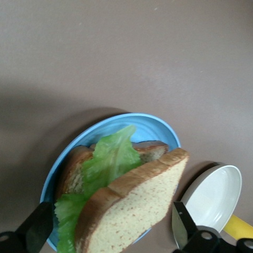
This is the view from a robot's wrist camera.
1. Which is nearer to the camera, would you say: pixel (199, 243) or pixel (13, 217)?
The nearer one is pixel (199, 243).
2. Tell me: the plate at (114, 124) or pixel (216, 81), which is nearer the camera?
The plate at (114, 124) is nearer the lens.
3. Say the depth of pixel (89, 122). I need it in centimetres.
22.9 cm.
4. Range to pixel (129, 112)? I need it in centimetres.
Close to 25.4 cm.
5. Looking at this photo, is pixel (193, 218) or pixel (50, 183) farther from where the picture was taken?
Probably pixel (193, 218).
